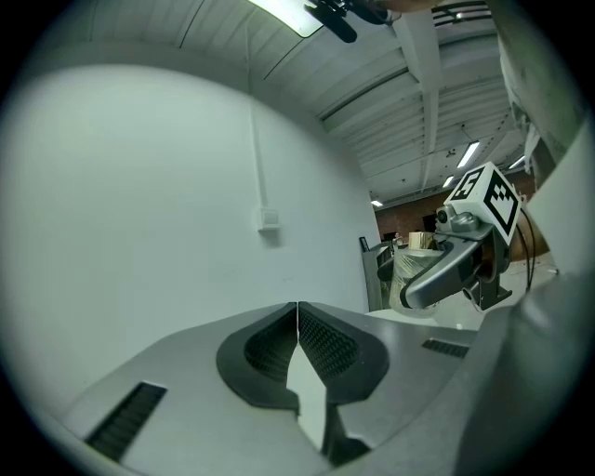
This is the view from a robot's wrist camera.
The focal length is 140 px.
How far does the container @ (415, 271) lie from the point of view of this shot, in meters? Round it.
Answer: 0.13 m
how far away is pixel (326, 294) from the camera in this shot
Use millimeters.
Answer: 782 mm
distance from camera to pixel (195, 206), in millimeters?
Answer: 387 mm
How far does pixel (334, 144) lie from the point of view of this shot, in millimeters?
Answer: 1386 mm
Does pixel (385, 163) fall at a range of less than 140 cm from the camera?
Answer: no
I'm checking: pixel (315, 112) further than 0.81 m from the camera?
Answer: yes
